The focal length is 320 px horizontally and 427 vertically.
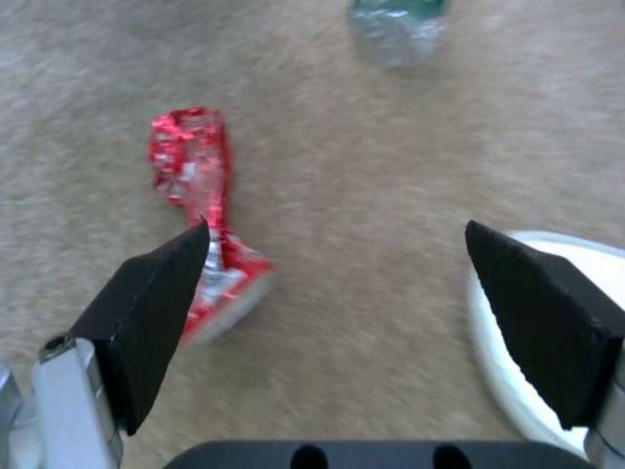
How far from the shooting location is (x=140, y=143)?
22.9 cm

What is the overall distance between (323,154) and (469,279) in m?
0.12

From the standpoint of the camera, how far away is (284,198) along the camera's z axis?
0.22 m

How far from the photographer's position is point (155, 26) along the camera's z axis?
271mm

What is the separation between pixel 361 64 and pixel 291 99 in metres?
0.07

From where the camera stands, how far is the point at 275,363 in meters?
0.18

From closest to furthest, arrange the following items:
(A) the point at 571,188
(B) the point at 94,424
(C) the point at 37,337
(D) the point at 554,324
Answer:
1. (B) the point at 94,424
2. (D) the point at 554,324
3. (C) the point at 37,337
4. (A) the point at 571,188

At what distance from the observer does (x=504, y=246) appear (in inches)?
3.91

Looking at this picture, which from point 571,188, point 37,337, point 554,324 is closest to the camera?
point 554,324

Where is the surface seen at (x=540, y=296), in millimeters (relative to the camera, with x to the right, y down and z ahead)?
(62, 13, 85)

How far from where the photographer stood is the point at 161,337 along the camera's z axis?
8.7 centimetres

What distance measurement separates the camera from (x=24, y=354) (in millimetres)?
175

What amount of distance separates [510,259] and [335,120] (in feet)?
0.55

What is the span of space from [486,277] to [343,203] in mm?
118

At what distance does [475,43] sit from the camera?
0.909 feet

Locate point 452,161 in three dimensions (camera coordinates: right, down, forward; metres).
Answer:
(0.102, -0.040, 0.232)

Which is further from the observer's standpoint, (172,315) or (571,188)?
(571,188)

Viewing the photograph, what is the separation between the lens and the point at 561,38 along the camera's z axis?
28.4 centimetres

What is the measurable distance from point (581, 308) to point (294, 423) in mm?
137

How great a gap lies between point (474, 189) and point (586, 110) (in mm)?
122

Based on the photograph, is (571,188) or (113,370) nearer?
(113,370)

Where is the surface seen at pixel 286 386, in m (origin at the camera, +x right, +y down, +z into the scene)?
(-0.015, 0.064, 0.176)
